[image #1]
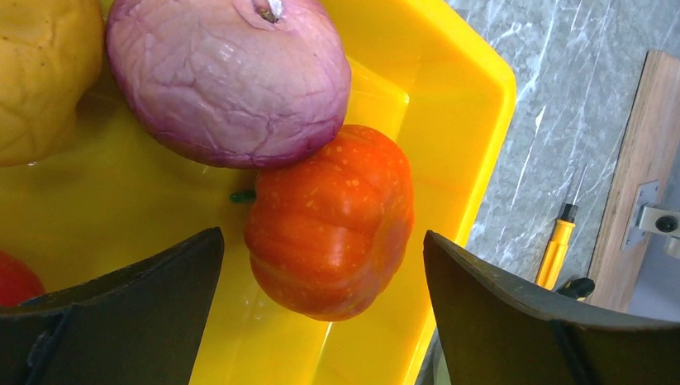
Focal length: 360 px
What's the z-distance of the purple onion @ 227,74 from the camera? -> about 9.2 cm
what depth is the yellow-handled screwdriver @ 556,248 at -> about 38.9 cm
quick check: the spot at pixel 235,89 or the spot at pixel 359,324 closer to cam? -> the spot at pixel 235,89
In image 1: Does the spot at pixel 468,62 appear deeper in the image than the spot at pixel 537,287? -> yes
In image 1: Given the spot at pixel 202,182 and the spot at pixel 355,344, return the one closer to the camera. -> the spot at pixel 202,182
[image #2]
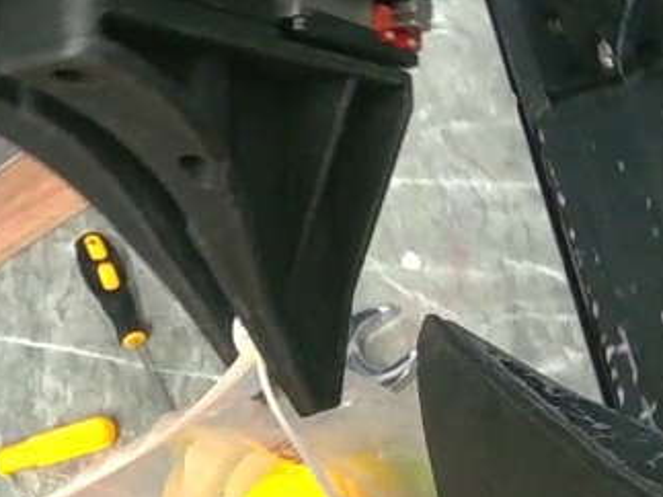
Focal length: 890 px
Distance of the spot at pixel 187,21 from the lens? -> about 14.1 cm
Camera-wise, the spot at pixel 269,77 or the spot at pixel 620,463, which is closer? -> the spot at pixel 620,463
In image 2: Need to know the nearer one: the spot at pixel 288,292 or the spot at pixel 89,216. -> the spot at pixel 288,292
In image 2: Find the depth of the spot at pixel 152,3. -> about 13.4 cm
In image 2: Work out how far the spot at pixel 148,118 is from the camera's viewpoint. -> about 14.9 cm
